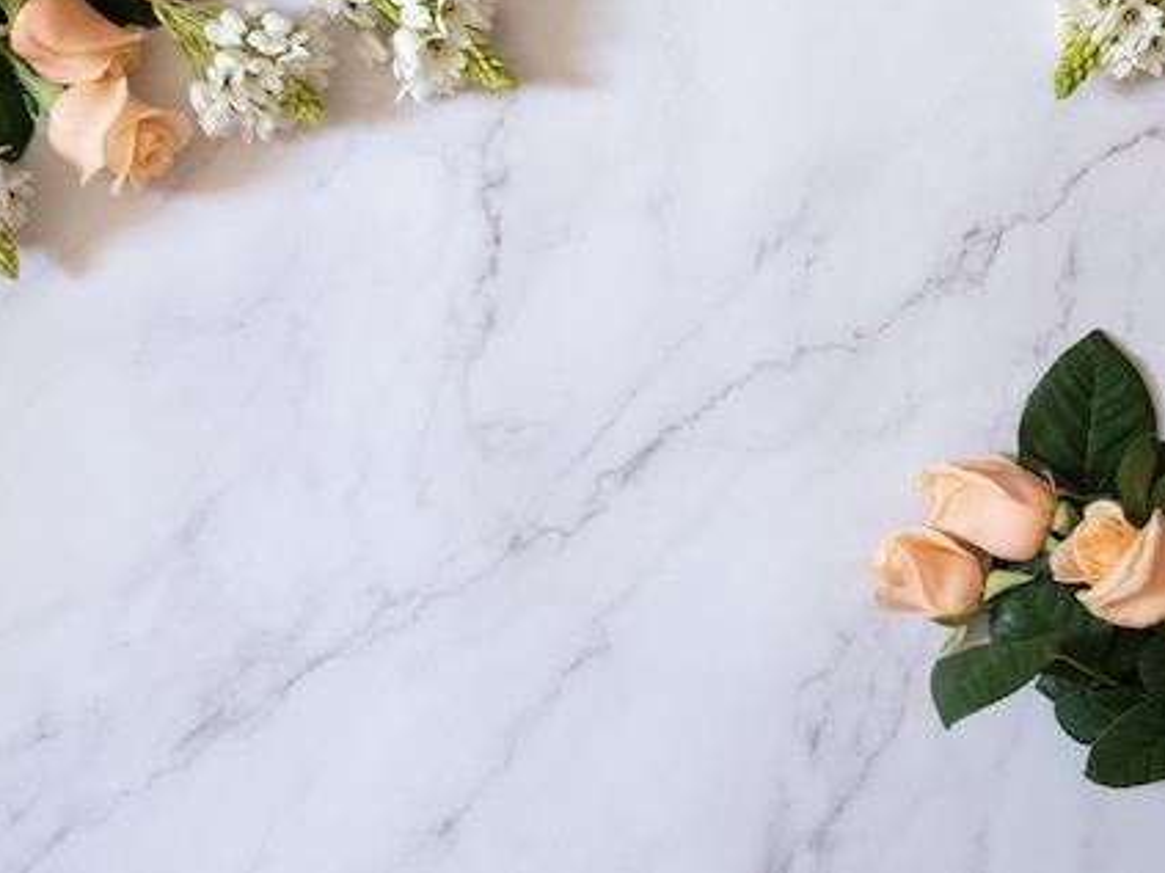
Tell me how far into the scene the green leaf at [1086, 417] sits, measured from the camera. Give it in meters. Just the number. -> 0.976
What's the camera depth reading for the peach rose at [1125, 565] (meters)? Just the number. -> 0.923
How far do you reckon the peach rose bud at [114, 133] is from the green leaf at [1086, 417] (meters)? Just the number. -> 0.375
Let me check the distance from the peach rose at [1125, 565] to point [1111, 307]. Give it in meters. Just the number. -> 0.109
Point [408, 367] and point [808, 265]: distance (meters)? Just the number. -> 0.157
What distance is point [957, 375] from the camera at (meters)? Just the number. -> 0.986
